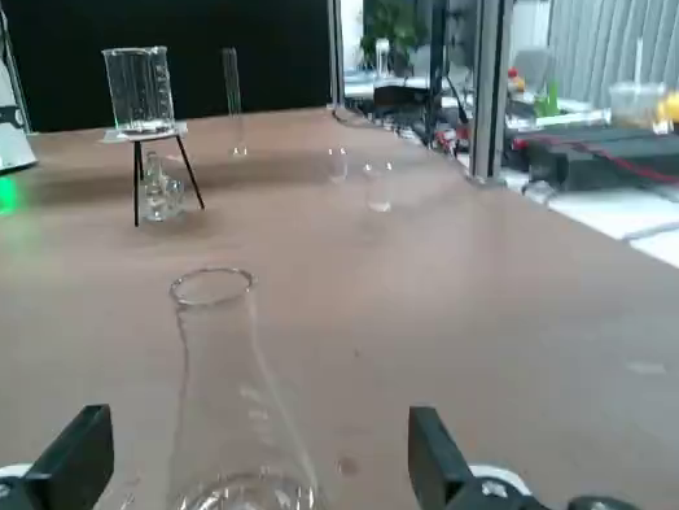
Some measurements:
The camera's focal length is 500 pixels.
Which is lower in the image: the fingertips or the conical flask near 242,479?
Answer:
the conical flask near 242,479
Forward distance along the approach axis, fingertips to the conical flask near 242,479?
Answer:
0.124 metres
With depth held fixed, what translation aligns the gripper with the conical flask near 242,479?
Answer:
left: 0.021 metres and down: 0.103 metres
